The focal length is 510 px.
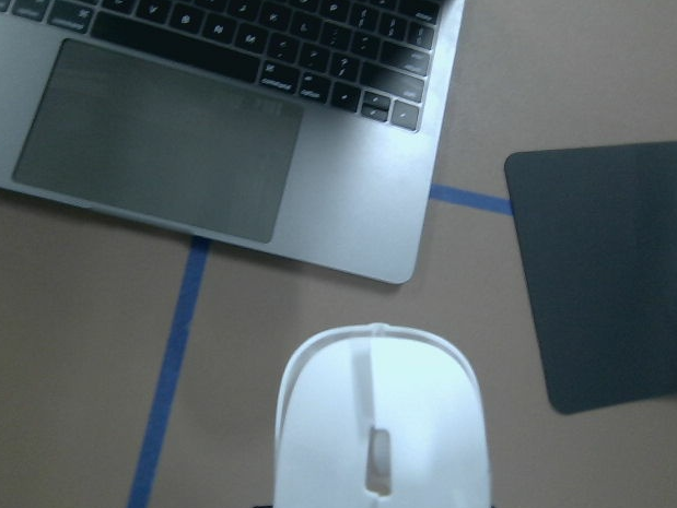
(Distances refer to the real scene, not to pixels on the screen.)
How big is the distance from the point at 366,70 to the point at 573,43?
0.157 metres

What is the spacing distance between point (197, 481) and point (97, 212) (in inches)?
5.99

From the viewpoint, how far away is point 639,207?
1.115 feet

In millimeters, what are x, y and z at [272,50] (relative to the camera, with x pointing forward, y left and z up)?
(302, 39, 121)

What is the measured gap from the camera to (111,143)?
280 mm

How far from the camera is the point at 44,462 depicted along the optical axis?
0.823ft

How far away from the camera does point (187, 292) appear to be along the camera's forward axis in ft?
0.907

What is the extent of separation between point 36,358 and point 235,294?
10.5cm

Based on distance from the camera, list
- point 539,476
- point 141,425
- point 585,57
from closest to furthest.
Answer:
point 141,425, point 539,476, point 585,57

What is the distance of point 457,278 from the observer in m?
0.309

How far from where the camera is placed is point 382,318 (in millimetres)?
296

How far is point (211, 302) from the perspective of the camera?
0.913 ft

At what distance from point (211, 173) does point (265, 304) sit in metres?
0.081

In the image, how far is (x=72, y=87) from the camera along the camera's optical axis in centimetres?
28.1

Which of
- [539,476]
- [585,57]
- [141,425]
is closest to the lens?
[141,425]

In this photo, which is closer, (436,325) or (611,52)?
(436,325)

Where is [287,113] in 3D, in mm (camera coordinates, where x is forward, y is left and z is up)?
(300, 30, 83)

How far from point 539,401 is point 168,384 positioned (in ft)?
0.705

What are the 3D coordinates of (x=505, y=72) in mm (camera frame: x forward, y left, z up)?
(339, -112, 121)

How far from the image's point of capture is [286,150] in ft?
0.977

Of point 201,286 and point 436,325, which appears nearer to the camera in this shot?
point 201,286

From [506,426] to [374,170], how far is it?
0.559 feet

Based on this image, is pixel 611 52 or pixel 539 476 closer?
pixel 539 476
